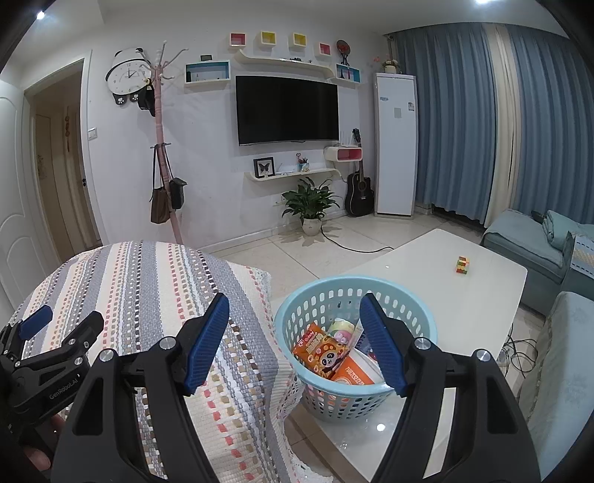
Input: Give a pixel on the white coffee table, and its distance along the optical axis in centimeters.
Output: (479,297), 65.3 centimetres
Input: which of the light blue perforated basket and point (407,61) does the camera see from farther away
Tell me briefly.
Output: Point (407,61) is farther.
